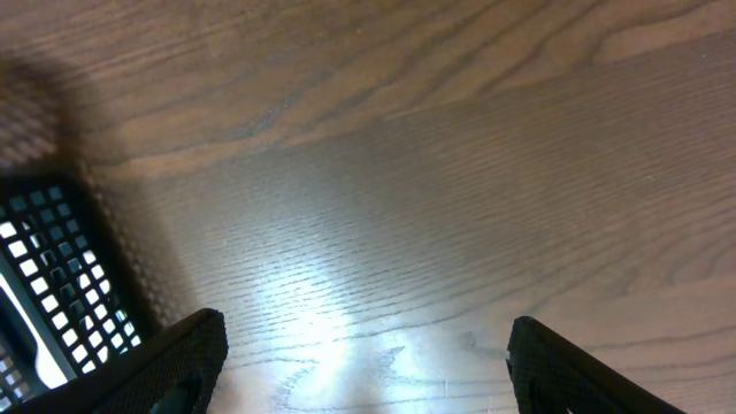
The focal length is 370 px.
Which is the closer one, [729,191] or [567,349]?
[567,349]

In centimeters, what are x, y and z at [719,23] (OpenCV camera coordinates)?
(23.0, -11.8, 24.1)

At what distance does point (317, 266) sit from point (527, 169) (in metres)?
0.17

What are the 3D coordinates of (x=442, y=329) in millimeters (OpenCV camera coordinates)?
(63, 101, 304)

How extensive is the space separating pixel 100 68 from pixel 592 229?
1.221 feet

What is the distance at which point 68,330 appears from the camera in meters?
0.23

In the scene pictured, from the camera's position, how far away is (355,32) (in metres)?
0.25

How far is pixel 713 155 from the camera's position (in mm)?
263

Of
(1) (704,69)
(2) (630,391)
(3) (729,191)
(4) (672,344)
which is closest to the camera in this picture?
(2) (630,391)

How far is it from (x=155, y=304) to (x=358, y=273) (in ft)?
0.55

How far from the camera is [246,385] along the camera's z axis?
32.2 centimetres

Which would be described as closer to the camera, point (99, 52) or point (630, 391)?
point (630, 391)

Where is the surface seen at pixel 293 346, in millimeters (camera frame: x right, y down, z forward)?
(-59, 118, 311)

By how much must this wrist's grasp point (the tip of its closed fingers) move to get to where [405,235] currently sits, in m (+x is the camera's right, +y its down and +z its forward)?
(0.031, -0.012, 0.188)

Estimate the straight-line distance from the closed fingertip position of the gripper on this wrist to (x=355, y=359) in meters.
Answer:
0.24

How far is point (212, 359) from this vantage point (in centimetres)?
9.2

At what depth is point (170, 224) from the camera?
0.931 ft

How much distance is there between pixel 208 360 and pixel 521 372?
0.245ft

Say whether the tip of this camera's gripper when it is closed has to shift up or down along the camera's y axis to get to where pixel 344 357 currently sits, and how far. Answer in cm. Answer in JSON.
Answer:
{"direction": "down", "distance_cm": 9.2}

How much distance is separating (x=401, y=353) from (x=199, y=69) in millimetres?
266

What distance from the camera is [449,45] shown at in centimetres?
24.7

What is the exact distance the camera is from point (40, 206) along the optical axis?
0.782 feet

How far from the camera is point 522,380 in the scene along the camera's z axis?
3.43 inches

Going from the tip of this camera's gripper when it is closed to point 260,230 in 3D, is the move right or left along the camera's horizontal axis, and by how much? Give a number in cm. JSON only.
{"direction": "left", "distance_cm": 7.9}

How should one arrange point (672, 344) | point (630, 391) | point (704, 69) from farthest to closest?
point (672, 344), point (704, 69), point (630, 391)

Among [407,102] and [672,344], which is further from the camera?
[672,344]

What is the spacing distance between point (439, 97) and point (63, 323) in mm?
278
